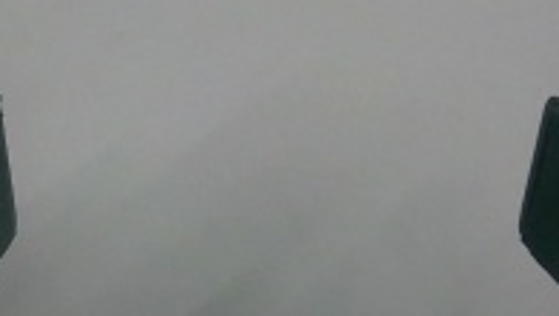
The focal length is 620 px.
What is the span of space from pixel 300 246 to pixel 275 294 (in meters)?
0.013

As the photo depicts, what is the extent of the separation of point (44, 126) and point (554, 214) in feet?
0.396

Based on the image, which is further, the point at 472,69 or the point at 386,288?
the point at 472,69

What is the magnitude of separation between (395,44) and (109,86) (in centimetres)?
8.1

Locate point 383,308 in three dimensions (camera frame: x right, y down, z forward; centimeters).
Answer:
(2.3, 3.3, 13.9)

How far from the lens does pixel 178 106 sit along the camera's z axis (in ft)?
0.532

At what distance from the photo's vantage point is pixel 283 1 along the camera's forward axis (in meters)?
0.187

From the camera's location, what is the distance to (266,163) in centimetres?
15.5

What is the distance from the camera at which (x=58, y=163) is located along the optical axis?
151mm

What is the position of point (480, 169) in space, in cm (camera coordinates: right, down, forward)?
(5.0, 0.3, 15.9)

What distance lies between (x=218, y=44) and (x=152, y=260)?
0.068 meters

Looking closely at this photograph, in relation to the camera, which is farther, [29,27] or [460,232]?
[29,27]

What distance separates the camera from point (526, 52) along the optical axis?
7.11 inches

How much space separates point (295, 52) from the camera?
176mm

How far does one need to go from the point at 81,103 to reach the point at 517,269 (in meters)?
0.115

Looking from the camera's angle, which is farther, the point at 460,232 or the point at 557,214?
the point at 460,232

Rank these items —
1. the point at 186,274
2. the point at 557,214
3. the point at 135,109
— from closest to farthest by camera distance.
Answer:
the point at 557,214 < the point at 186,274 < the point at 135,109

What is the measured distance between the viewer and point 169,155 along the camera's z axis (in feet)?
0.503

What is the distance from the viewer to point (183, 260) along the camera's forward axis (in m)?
0.140

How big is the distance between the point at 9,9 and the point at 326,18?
9.6 centimetres

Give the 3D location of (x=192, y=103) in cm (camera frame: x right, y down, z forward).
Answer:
(-2.3, -1.4, 16.3)

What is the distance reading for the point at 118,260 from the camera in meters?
0.138

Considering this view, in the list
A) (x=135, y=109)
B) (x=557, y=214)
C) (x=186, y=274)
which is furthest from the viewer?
(x=135, y=109)
